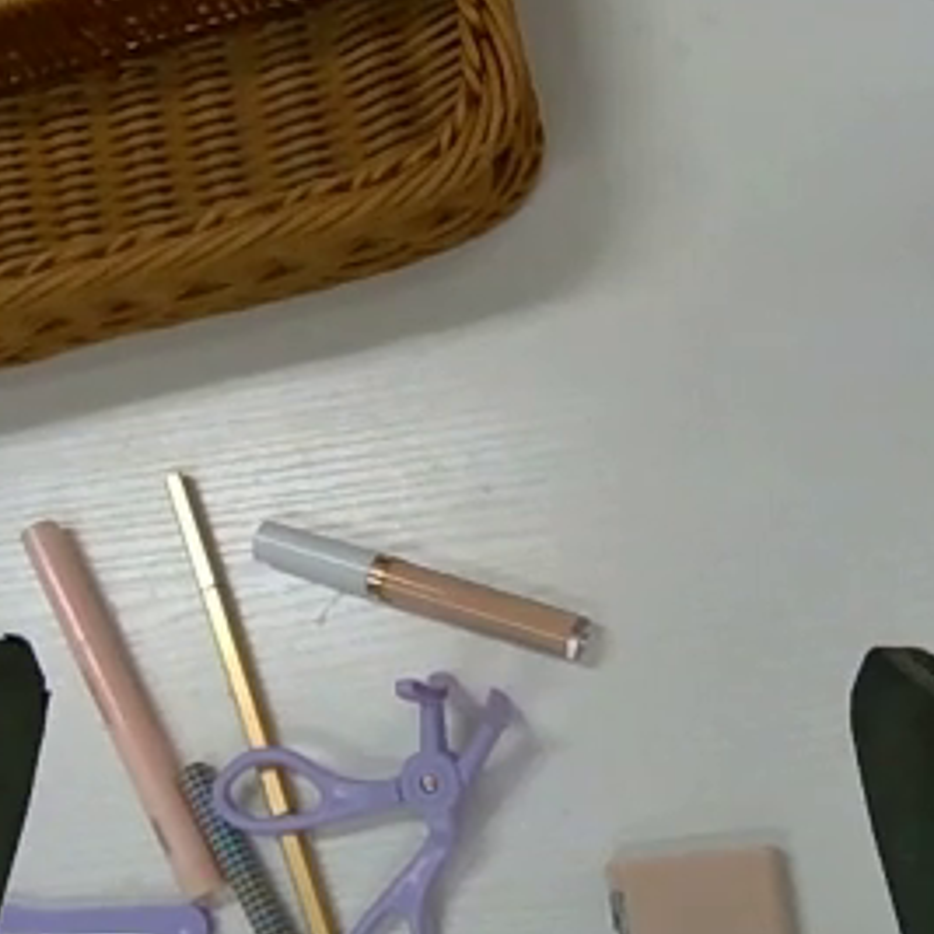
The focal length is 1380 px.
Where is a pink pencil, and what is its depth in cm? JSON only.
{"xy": [57, 564], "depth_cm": 43.8}
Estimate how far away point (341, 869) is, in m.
0.401
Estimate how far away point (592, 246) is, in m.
0.427
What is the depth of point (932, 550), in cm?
38.2
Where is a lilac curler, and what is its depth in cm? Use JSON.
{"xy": [432, 781], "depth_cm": 38.7}
